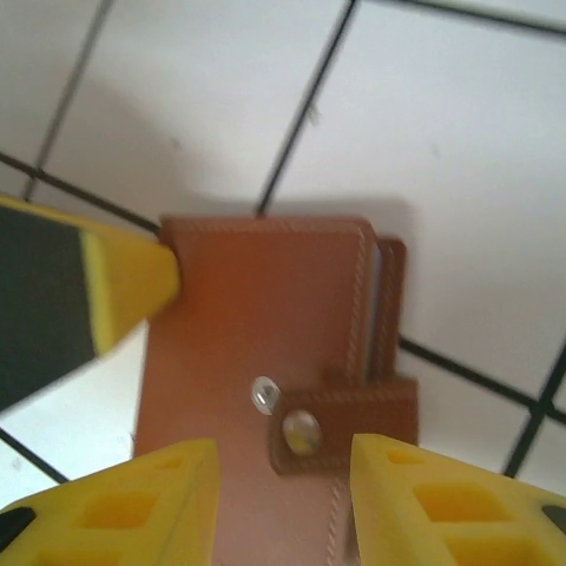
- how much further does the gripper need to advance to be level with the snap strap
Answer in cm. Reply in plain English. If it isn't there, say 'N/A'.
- 2.5 cm ahead.
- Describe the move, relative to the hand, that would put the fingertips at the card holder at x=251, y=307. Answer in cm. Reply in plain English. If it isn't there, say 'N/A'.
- The move is 0.9 cm left, 0.5 cm up and 5.3 cm forward.
